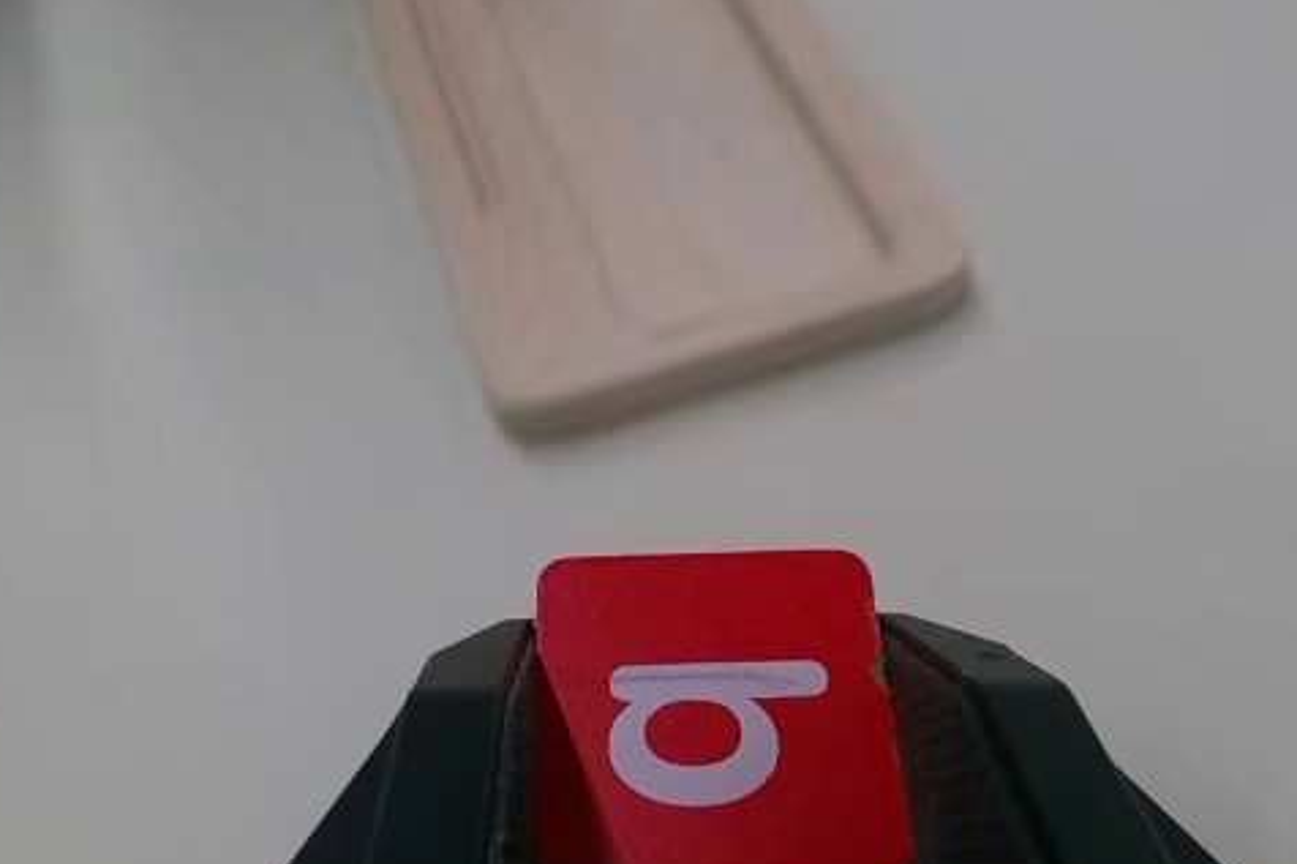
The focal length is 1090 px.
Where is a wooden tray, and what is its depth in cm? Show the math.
Position in the image: (677, 200)
Opposite edges: (420, 174), (832, 49)
Apparent span = sqrt((832 - 420)^2 + (174 - 49)^2) = 431 px
Physical span ≈ 6.0 cm
Distance from the camera = focal length * physical span / apparent span = 1090 * 6.0 / 431 = 15.2 cm
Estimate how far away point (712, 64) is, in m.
0.15
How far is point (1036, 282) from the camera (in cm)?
13.7
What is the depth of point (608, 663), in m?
0.10
